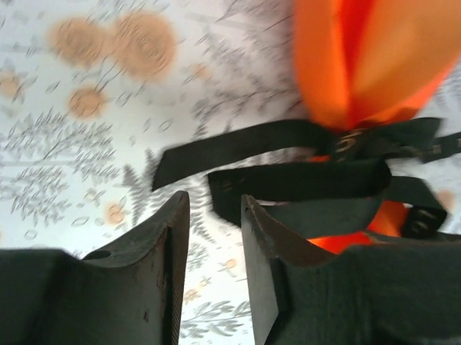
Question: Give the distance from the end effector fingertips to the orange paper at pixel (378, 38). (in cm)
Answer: 13.7

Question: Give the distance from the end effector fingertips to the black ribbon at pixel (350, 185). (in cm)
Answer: 9.3

